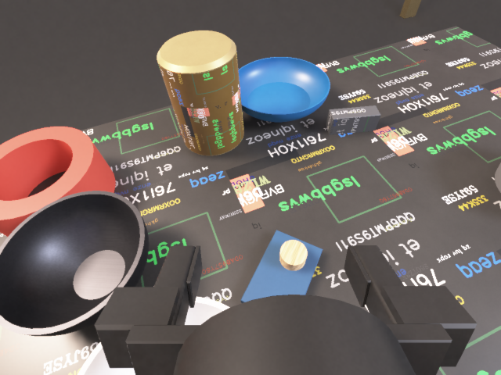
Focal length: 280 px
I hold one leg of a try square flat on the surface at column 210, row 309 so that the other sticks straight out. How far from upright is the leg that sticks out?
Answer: 81°
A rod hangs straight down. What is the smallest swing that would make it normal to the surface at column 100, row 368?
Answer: 79°
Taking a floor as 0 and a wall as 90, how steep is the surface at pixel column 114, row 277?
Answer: 0°
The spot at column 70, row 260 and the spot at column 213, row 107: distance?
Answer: 18.9 cm
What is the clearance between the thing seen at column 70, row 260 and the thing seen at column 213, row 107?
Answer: 10.0 cm
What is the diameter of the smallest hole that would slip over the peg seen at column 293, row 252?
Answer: 2.2 cm
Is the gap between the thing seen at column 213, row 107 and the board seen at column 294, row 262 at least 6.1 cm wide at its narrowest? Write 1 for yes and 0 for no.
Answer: 1
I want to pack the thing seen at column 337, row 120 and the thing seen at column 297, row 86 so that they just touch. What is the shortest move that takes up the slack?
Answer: 1.1 cm
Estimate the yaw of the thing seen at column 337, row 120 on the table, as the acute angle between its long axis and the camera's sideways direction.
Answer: 4°
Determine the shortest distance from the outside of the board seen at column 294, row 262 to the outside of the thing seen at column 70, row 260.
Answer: 7.8 cm
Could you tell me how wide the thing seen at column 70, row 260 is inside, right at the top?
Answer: 10.4 cm
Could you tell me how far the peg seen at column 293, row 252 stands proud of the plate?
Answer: 1.2 cm
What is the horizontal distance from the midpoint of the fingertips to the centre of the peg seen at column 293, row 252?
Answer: 4.6 cm
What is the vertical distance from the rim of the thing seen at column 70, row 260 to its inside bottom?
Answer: 4.7 cm
